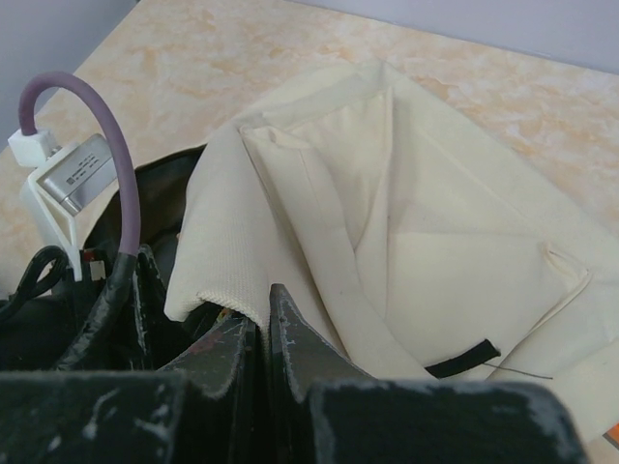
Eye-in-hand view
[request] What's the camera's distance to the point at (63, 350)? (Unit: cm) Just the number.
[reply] 18.6
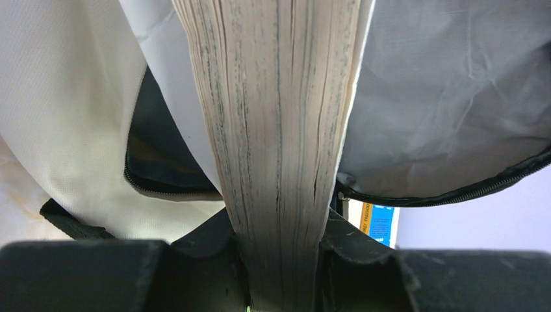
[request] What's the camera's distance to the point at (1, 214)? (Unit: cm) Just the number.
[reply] 16.2
